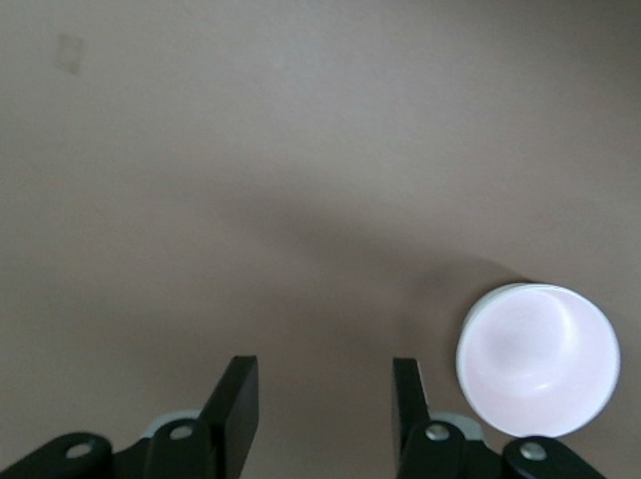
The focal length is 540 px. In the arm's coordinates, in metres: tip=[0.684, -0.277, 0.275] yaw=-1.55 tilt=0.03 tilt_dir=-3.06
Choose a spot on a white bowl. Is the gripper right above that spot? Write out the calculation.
White bowl: at (537, 346)
Where the gripper would land: (344, 218)
Error right in the picture: about 0.156 m
Error up in the picture: about -0.107 m
Picture right, in the arm's axes = (cos(yaw), sin(yaw)) = (cos(-1.55), sin(-1.55)) = (0.021, -1.000)
Picture up, in the arm's axes = (-sin(yaw), cos(yaw)) = (1.000, 0.021)
Move = error right * picture right + error up * picture up = 0.156 * (0.021, -1.000) + (-0.107) * (1.000, 0.021) = (-0.104, -0.158) m
New position = tip + move = (0.684, -0.277) + (-0.104, -0.158) = (0.580, -0.435) m
Length of the move = sqrt((-0.104)^2 + (-0.158)^2) = 0.189 m
Lined up (within 0.02 m)? 0.189 >= 0.02, so no
